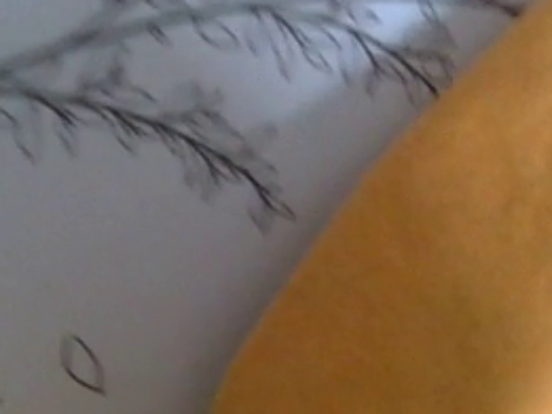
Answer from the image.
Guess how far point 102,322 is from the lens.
8.5 cm from the camera.
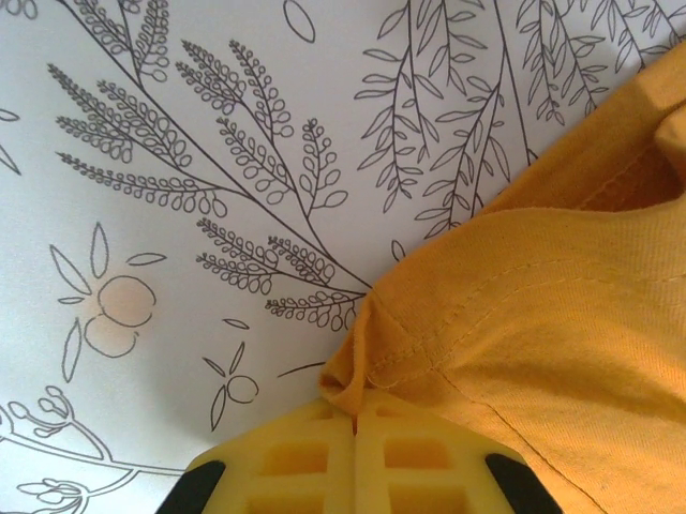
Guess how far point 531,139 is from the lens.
8.6 cm from the camera.
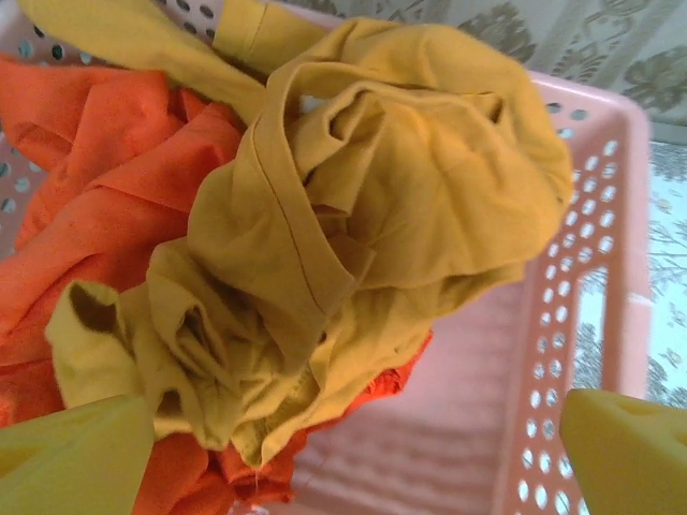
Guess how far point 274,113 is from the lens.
12.4 cm from the camera.
